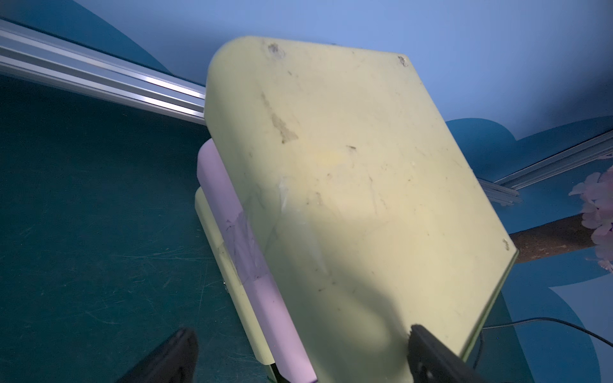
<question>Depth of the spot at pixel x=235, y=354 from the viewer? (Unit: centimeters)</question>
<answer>25.3 cm</answer>
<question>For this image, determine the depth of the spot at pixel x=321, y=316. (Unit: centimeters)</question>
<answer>9.3 cm</answer>
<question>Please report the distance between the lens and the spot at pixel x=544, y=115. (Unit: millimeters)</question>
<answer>408 mm</answer>
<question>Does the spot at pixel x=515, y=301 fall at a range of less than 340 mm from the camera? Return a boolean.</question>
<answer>false</answer>
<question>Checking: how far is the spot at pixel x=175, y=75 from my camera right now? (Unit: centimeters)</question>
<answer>28.1 cm</answer>
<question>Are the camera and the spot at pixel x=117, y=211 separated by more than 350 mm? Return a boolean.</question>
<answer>false</answer>
